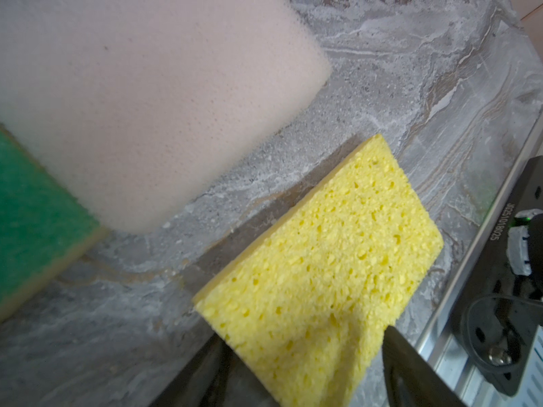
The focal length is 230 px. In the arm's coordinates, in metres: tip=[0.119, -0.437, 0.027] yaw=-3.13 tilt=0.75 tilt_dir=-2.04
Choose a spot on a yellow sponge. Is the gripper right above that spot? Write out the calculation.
Yellow sponge: pixel (305, 300)
Where the gripper would land: (305, 337)
Gap right in the image ≈ -0.001 m
Gap up in the image ≈ 0.014 m
Image right, in the arm's axes = (cos(yaw), sin(yaw)) = (cos(-3.13), sin(-3.13)) = (-1.000, -0.012)
Image up, in the arm's axes = (-sin(yaw), cos(yaw)) = (0.012, -1.000)
Move = gap right * image right + gap up * image up = -0.001 * (-1.000, -0.012) + 0.014 * (0.012, -1.000) = (0.001, -0.014) m
Goal = tip + move = (0.119, -0.437) + (0.001, -0.014) = (0.120, -0.451) m
Length of the move = sqrt(0.001^2 + (-0.014)^2) = 0.014 m
Lined up (within 0.02 m)? 0.014 < 0.02, so yes
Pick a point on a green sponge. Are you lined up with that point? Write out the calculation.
Green sponge: pixel (40, 229)
Where the gripper would land: (305, 337)
Gap right in the image ≈ -0.085 m
Gap up in the image ≈ 0.038 m
Image right, in the arm's axes = (cos(yaw), sin(yaw)) = (cos(-3.13), sin(-3.13)) = (-1.000, -0.012)
Image up, in the arm's axes = (-sin(yaw), cos(yaw)) = (0.012, -1.000)
Move = gap right * image right + gap up * image up = -0.085 * (-1.000, -0.012) + 0.038 * (0.012, -1.000) = (0.085, -0.037) m
Goal = tip + move = (0.119, -0.437) + (0.085, -0.037) = (0.204, -0.474) m
Length of the move = sqrt(0.085^2 + (-0.037)^2) = 0.093 m
Lined up (within 0.02 m)? 0.093 >= 0.02, so no
